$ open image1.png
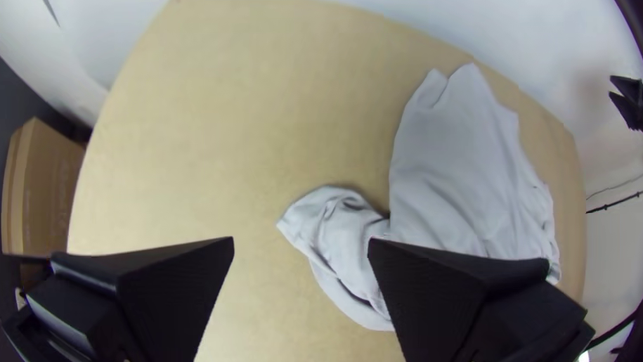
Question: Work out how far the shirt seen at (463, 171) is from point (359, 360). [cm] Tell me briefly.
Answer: About 27.2 centimeters, straight-line.

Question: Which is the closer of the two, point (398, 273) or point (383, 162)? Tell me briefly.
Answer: Should be point (398, 273).

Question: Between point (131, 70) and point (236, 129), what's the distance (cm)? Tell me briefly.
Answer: Roughly 20.0 centimeters.

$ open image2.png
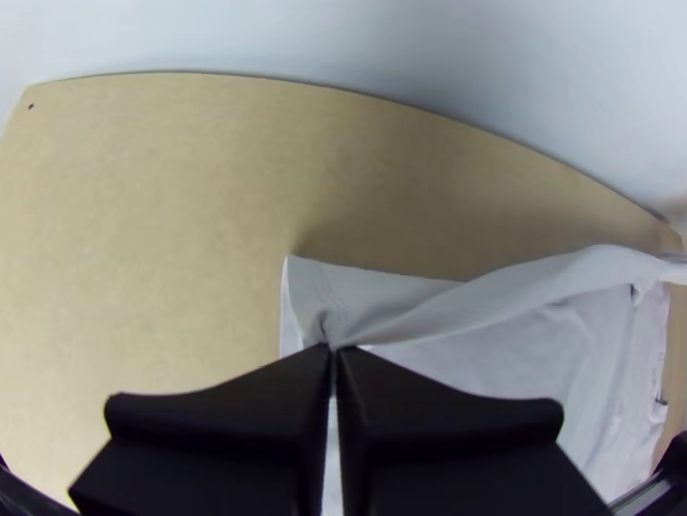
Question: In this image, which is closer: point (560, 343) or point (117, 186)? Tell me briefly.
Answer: Going with point (117, 186).

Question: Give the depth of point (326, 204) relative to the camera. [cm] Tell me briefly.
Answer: 22.2 centimeters or so.

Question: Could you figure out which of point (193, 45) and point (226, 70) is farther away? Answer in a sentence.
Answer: I'd go with point (226, 70).

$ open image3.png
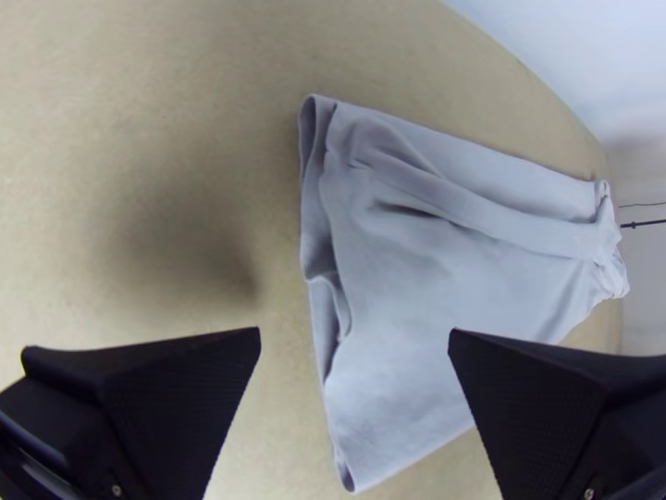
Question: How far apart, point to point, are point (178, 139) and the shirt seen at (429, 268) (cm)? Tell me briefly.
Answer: About 14.1 centimeters.

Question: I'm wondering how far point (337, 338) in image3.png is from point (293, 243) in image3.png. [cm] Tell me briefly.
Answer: approx 5.0 centimeters

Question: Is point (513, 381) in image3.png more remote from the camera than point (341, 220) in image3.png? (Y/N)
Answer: N.

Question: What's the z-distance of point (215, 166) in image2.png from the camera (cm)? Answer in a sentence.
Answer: Its depth is about 20.4 centimeters.

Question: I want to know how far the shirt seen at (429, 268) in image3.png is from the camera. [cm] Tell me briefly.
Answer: Estimated at 16.9 centimeters.

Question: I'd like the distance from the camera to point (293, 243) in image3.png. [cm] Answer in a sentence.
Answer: I'd say 14.8 centimeters.

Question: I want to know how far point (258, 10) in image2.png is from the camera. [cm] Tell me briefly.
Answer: 17.7 centimeters or so.

